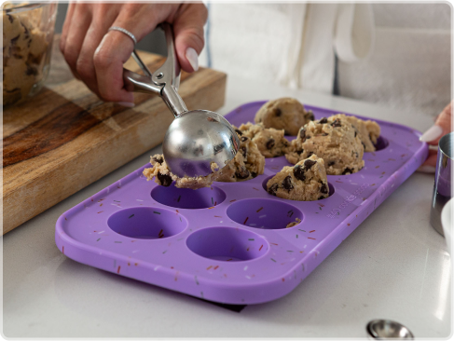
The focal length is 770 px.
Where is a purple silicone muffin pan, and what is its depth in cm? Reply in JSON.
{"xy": [231, 225], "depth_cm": 57.5}
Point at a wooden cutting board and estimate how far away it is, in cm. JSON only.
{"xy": [83, 135], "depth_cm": 67.8}
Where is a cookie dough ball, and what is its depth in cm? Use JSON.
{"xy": [329, 145], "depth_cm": 65.7}
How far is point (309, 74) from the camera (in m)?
0.965
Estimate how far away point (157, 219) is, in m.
0.598
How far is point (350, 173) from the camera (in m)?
0.658
